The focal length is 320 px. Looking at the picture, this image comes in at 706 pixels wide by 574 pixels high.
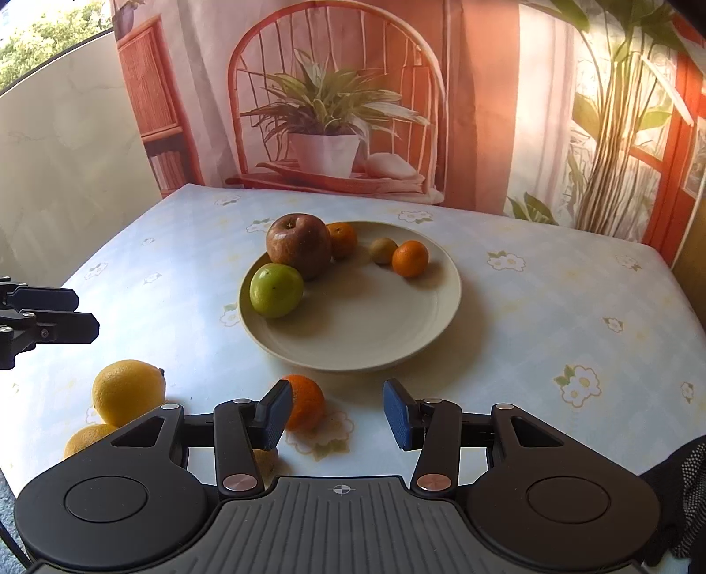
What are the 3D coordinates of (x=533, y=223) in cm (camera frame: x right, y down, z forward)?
(26.5, -11.6, 38.4)

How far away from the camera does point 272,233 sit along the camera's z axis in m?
0.301

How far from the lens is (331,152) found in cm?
54.2

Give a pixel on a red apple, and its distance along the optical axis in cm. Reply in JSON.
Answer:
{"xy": [298, 244], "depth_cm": 28.8}

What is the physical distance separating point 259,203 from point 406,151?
25.4cm

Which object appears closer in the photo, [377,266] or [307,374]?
[307,374]

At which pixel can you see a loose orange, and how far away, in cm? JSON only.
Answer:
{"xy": [305, 402], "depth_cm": 20.2}

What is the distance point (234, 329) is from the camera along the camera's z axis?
294 millimetres

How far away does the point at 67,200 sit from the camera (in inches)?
29.29

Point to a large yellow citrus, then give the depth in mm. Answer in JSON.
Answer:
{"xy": [128, 391], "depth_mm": 196}

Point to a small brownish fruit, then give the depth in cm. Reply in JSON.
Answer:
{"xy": [383, 250], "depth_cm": 32.0}

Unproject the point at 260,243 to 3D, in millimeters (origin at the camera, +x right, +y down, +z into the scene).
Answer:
(-97, -81, 397)

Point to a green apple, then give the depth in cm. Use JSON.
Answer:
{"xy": [276, 290], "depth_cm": 26.7}

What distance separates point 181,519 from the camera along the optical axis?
42 mm

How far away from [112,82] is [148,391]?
99.4cm

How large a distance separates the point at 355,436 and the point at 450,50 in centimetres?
50.2

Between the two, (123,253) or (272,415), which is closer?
(272,415)

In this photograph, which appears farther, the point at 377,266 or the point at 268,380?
the point at 377,266

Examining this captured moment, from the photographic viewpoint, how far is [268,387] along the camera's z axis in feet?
0.807

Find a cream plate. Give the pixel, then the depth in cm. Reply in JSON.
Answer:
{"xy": [375, 336], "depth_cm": 26.6}

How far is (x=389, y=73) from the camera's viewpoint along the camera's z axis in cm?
40.8

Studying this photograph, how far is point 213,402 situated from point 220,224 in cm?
29.9

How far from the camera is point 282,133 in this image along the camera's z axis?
21.70 inches
